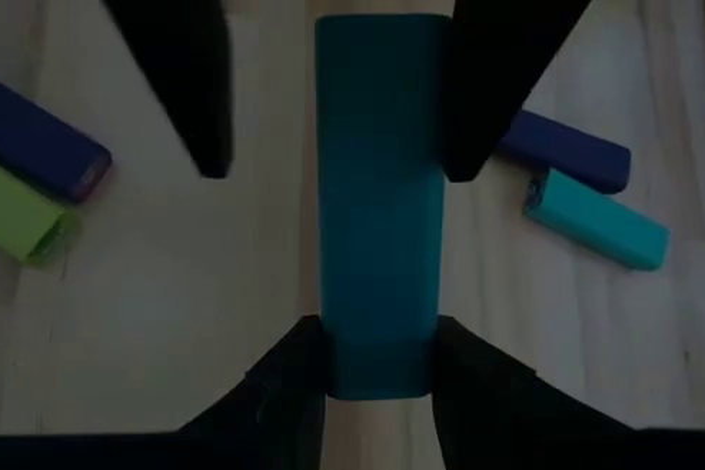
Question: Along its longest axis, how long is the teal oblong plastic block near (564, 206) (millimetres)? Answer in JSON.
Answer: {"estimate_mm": 78}

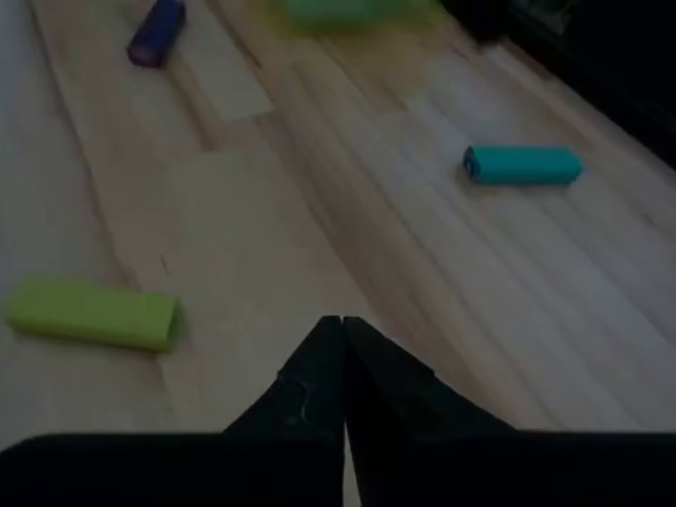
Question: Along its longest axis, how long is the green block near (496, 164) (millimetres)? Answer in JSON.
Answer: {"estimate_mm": 79}

